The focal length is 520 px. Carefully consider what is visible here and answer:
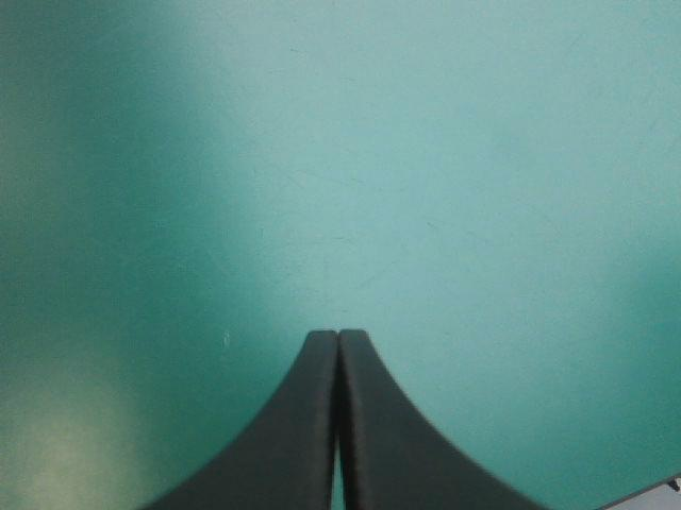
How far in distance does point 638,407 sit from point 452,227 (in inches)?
6.19

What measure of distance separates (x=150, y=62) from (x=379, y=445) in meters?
0.351

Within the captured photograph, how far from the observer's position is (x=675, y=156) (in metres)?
0.372

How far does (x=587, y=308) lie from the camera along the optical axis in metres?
0.340

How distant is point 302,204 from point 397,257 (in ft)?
0.232

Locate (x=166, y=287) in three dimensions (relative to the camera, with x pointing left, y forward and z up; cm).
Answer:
(10.4, 32.5, -3.6)

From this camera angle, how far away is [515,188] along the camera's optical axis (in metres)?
0.357

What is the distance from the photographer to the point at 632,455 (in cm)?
32.0

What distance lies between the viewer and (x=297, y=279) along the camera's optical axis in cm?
33.1

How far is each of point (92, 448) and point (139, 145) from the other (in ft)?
0.612

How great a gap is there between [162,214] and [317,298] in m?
0.113

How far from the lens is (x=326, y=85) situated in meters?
0.365

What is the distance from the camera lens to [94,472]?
0.975ft

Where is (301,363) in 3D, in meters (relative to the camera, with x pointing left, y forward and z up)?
(0.006, 0.098, -0.025)

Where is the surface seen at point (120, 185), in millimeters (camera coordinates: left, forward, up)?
(138, 340, 28)

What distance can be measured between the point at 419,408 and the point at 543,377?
0.080 m

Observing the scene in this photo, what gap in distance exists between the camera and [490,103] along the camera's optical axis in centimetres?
37.1

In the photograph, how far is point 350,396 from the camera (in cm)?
8.8
